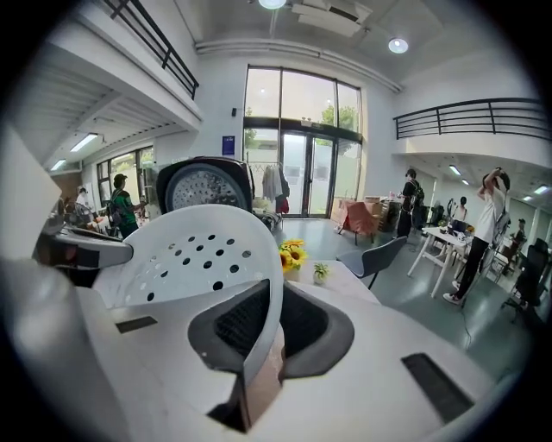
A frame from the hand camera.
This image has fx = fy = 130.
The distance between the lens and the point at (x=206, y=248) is 0.15 m.
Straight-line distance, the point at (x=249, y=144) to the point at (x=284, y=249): 3.22 m.
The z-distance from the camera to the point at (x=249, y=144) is 2.96 m.
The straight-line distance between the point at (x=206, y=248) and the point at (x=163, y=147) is 3.99 m.
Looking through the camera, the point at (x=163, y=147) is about 2.42 m away.
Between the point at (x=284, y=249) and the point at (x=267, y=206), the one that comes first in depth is the point at (x=284, y=249).
